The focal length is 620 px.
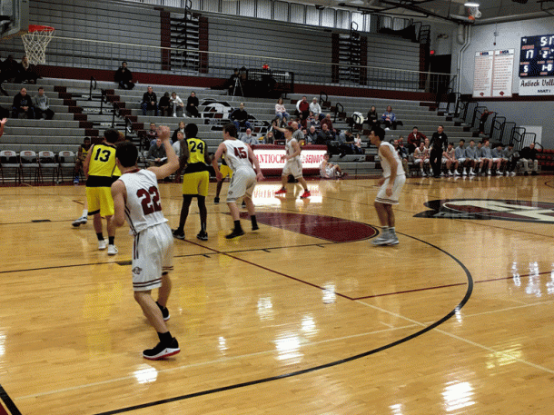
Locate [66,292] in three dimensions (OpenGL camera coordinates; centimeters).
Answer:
(-206, -83, -610)

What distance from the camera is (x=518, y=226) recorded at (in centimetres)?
1121

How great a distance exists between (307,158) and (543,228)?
1010 cm

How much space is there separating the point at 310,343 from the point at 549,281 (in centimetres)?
366

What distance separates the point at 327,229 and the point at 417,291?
12.3 feet

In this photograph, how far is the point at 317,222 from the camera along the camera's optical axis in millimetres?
10988

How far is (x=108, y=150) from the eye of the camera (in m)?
7.97

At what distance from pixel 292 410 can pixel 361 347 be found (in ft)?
4.10

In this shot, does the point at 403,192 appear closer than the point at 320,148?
Yes

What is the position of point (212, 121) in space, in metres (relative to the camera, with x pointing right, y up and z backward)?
(-2.25, 3.00, -21.45)

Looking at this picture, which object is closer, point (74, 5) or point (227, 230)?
point (227, 230)

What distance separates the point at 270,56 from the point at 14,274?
2300 cm

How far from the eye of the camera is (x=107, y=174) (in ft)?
26.2

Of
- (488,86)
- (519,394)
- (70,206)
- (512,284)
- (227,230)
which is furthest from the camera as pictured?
(488,86)

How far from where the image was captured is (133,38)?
2483 cm

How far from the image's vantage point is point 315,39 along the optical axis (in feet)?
97.5

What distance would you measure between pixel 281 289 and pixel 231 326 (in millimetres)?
1310

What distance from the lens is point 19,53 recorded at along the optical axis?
21943 millimetres

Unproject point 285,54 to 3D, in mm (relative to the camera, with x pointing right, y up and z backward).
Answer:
(400, 7121, -28794)

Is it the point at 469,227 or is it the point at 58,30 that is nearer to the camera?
the point at 469,227

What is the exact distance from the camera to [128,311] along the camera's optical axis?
5.58 m

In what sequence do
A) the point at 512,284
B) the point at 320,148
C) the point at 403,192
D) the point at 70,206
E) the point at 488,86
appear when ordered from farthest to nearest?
the point at 488,86 → the point at 320,148 → the point at 403,192 → the point at 70,206 → the point at 512,284

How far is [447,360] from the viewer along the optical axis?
4612mm
